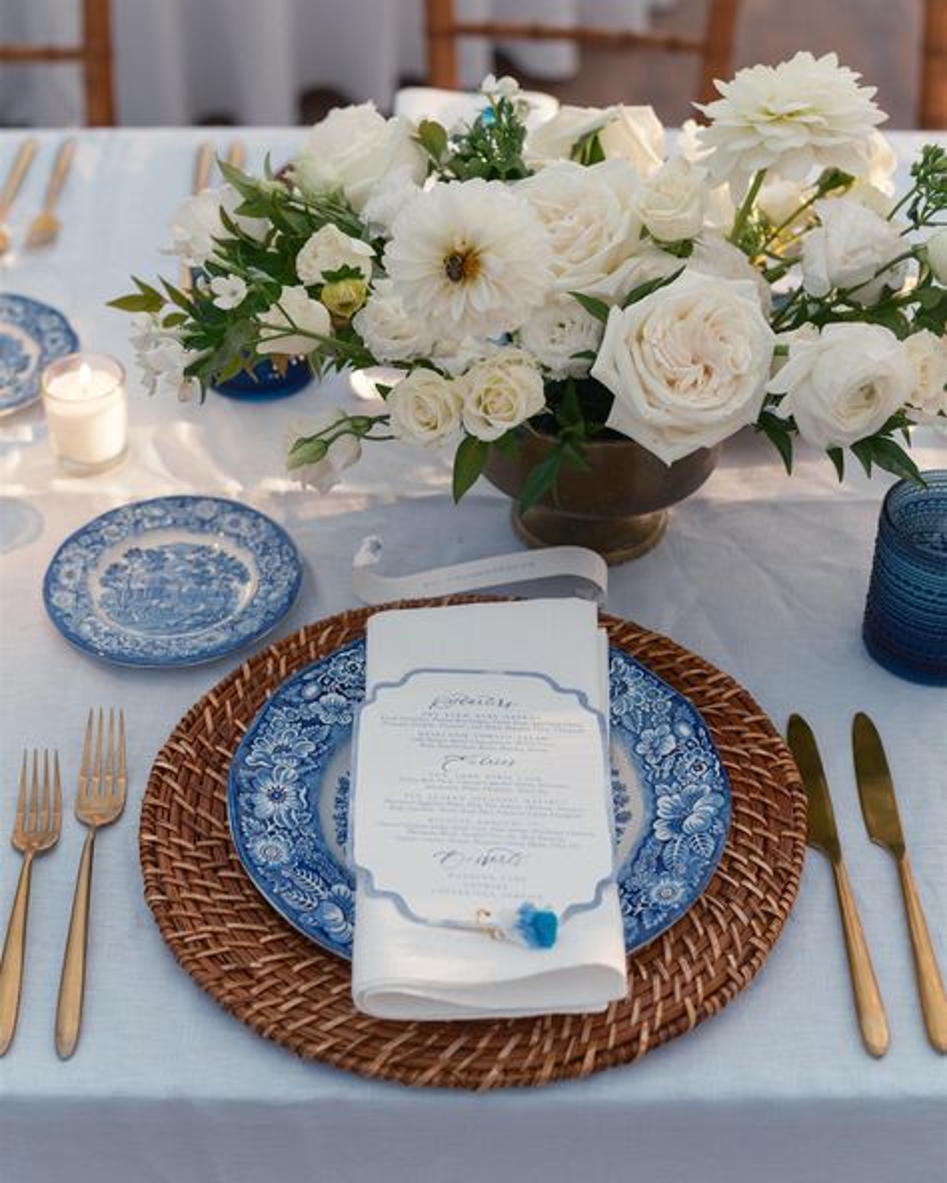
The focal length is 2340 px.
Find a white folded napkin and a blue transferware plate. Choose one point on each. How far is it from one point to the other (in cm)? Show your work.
White folded napkin: pixel (460, 956), depth ~ 110.6 cm
Blue transferware plate: pixel (316, 800), depth ~ 121.5 cm
Offset in the image plane ~ 9.9 cm
Depth offset = 121.5 - 110.6 = 10.9 cm
Distance = sqrt(offset in the image plane**2 + depth offset**2) = sqrt(9.9**2 + 10.9**2) = 14.7 cm
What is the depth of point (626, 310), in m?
1.144
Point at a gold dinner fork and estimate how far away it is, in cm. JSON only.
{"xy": [88, 812], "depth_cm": 123.0}
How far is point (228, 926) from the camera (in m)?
1.150
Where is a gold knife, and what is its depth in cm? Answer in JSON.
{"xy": [842, 884], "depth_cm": 119.3}
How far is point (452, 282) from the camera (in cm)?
114.5
